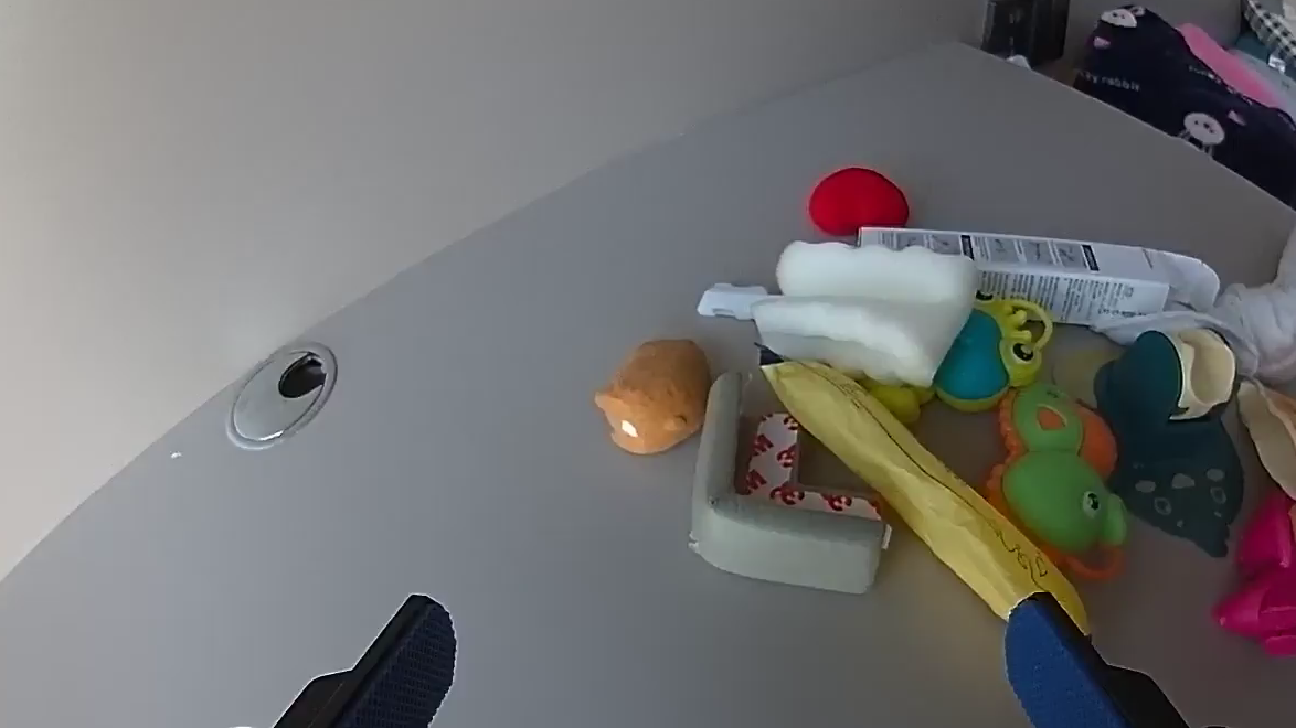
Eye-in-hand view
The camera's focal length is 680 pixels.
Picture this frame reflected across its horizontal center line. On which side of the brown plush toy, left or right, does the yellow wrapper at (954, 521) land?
right
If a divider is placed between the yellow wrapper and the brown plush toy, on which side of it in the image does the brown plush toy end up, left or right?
left
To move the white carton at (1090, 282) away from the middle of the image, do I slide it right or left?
right
